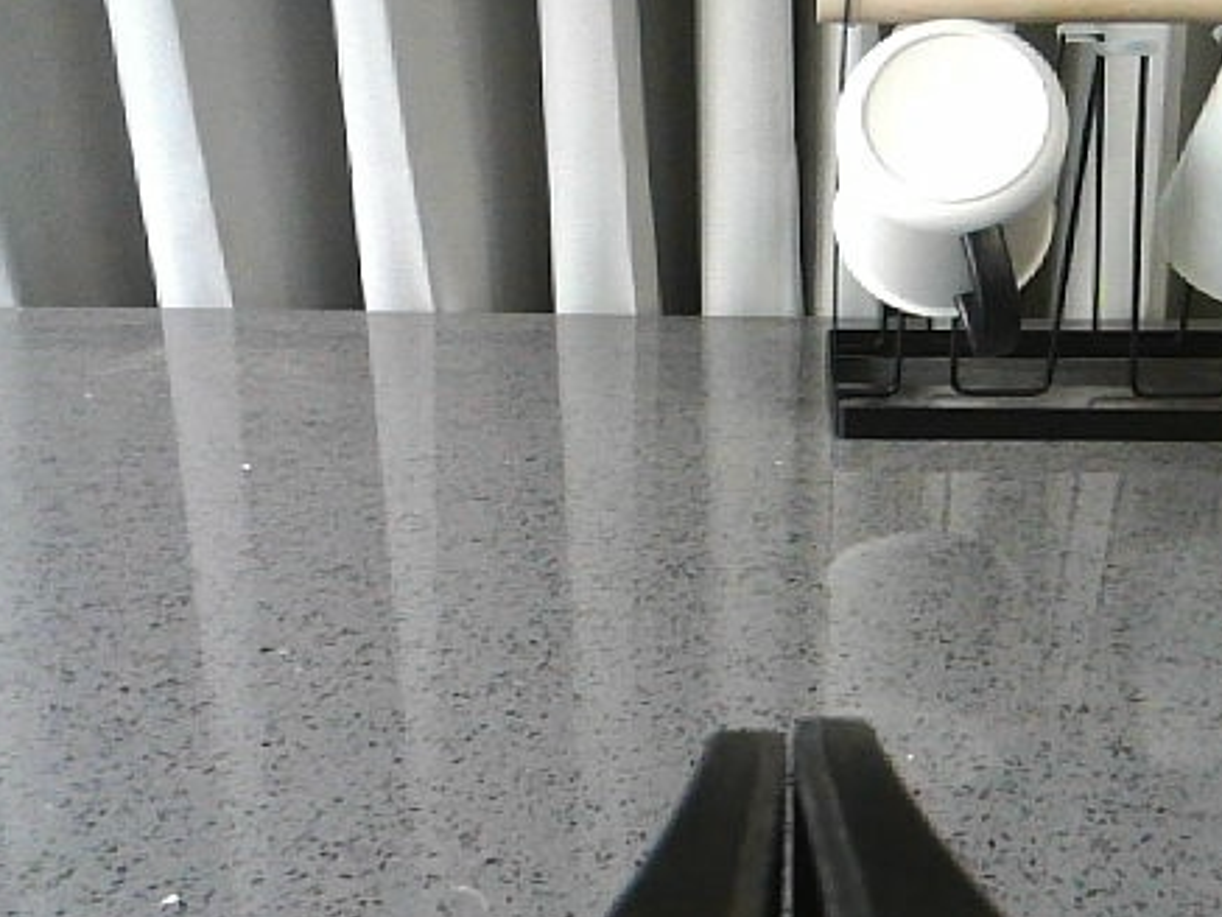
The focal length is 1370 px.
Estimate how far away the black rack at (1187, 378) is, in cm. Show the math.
Real size ≈ 17.9 cm
Edge pixels: (1098, 29), (1098, 437)
Apparent size = 437 - 29 = 408 px
Distance = focal length × real size / apparent size = 1370 × 17.9 / 408 = 60.1 cm
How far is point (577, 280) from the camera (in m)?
0.77
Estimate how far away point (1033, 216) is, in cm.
53.1
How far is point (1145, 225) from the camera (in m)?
0.73
